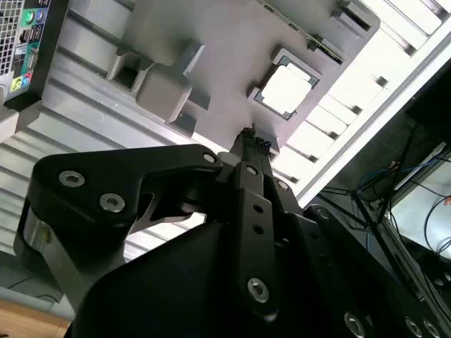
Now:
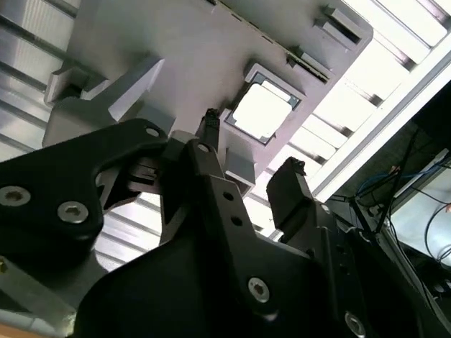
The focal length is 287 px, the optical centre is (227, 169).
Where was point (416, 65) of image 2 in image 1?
[415, 50]
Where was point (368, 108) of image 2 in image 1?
[375, 88]
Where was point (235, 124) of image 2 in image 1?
[263, 101]
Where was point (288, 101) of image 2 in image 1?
[308, 81]
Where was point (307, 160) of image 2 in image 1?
[322, 135]
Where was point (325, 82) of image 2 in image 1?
[340, 63]
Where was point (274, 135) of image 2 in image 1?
[295, 111]
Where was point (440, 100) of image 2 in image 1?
[438, 96]
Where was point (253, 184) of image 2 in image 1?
[278, 152]
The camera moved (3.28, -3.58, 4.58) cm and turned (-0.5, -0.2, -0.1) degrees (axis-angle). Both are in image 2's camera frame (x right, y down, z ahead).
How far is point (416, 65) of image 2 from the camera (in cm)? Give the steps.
Match in image 1: (415, 50)
Lens distortion: small
With the camera's turn undone = (415, 50) rotated by (0.5, 0.2, 0.1) degrees = (417, 47)
Disparity in y = 47 − 65 = -18 px
Pixels from centre = 47 − 169 = -122 px
Depth = (focal length × move down − pixels from centre × move ahead) ÷ disparity = (287 × (-3.58) − (-122) × 4.58) ÷ (-18) = (-1027.46 − (-558.76)) ÷ (-18) = -468.7 ÷ (-18) = 26.0 cm
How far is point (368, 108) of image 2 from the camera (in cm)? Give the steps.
Match in image 1: (375, 88)
Lens distortion: small
With the camera's turn undone = (375, 88) rotated by (0.5, 0.2, 0.1) degrees = (377, 85)
Disparity in y = 85 − 108 = -23 px
Pixels from centre = 85 − 169 = -84 px
Depth = (focal length × move down − pixels from centre × move ahead) ÷ disparity = (287 × (-3.58) − (-84) × 4.58) ÷ (-23) = (-1027.46 − (-384.72)) ÷ (-23) = -642.74 ÷ (-23) = 27.9 cm
